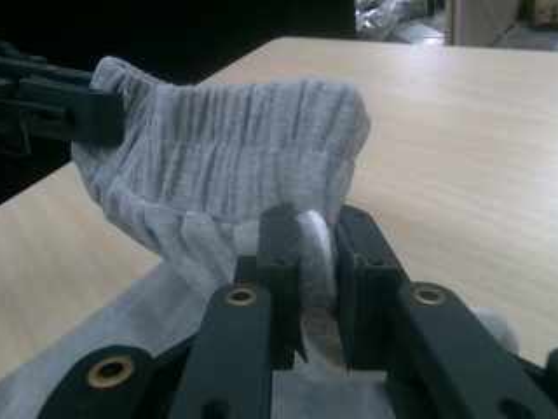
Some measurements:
* **deeper of the spot at (44, 364) and the spot at (323, 168):** The spot at (44, 364)
* **greater camera distance (the spot at (532, 344), the spot at (492, 281)):** The spot at (492, 281)
* **depth to the spot at (325, 48):** 19.7 inches
